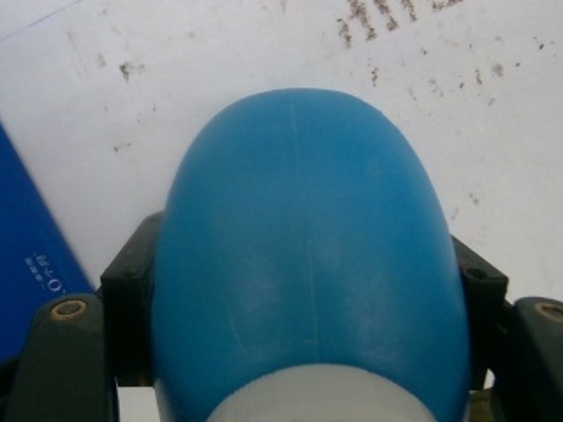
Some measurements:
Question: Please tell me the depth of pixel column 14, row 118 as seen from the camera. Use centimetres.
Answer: 20.0 centimetres

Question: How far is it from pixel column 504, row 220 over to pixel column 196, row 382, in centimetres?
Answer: 21.6 centimetres

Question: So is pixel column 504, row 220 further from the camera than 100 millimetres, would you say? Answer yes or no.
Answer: yes

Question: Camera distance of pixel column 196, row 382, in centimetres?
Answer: 6.4 centimetres

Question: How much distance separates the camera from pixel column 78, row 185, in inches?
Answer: 8.3 inches

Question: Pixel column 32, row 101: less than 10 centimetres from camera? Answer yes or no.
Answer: no

